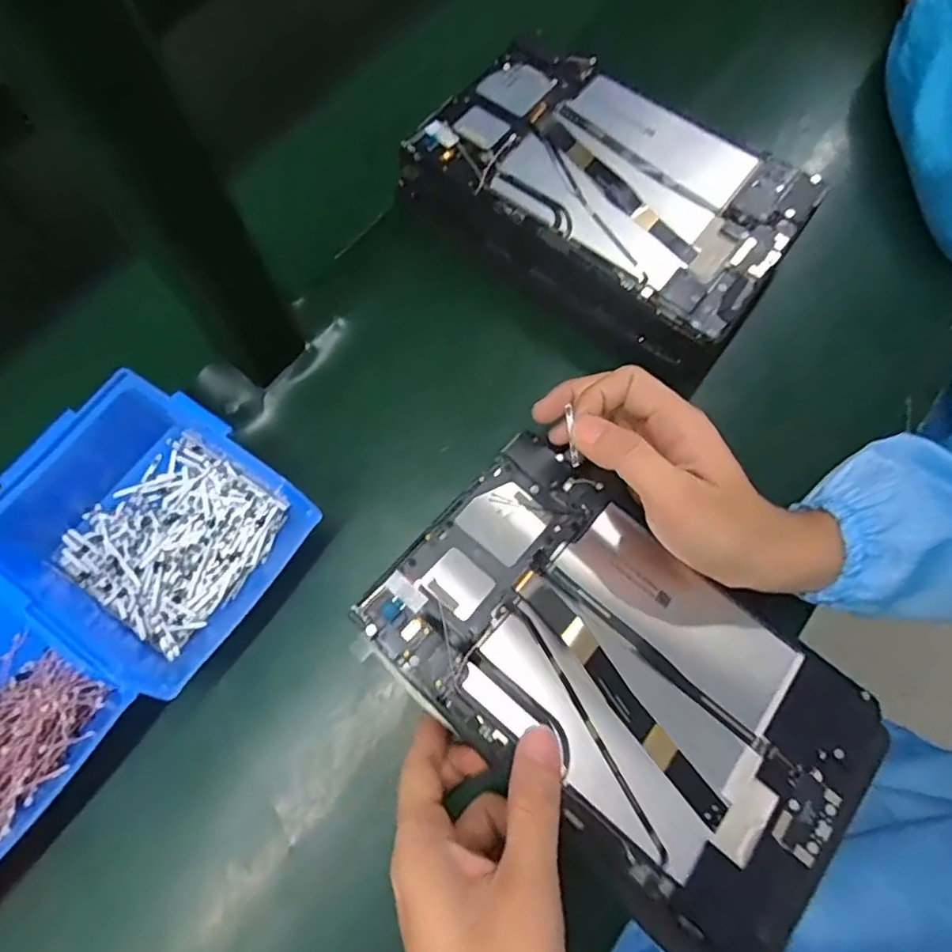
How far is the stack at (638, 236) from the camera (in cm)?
40.5
